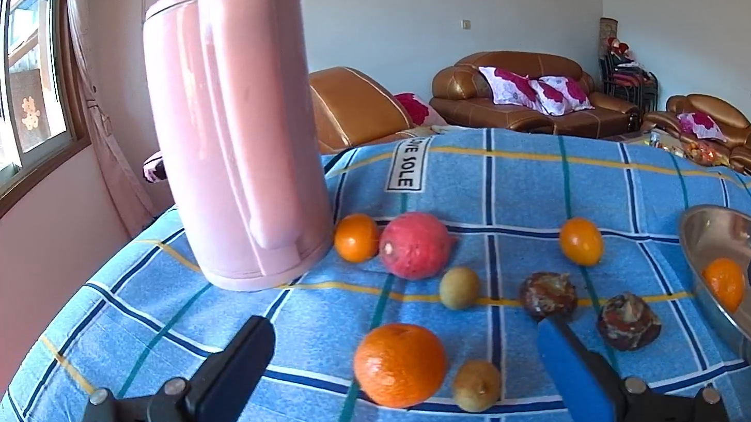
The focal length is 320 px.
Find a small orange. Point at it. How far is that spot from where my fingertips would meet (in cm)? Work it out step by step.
Where the fingertips would meet: pixel (403, 311), depth ≈ 13.1 cm
Small orange: pixel (355, 237), depth ≈ 24.1 cm
Forward = object depth − fingertip depth = 24.1 − 13.1 = 11.0 cm
Right of the fingertips ≈ -3.7 cm
Down from the fingertips ≈ -2.8 cm
Total distance = √(forward² + right² + down²) = √(11.0² + (-3.7)² + (-2.8)²) = 11.9 cm
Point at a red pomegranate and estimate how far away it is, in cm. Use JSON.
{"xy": [415, 245], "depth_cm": 21.1}
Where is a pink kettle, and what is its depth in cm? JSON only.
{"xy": [235, 124], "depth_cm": 12.0}
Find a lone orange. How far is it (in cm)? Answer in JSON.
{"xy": [581, 241], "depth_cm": 22.0}
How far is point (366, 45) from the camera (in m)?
2.09
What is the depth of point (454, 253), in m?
0.25
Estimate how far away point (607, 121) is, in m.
2.31
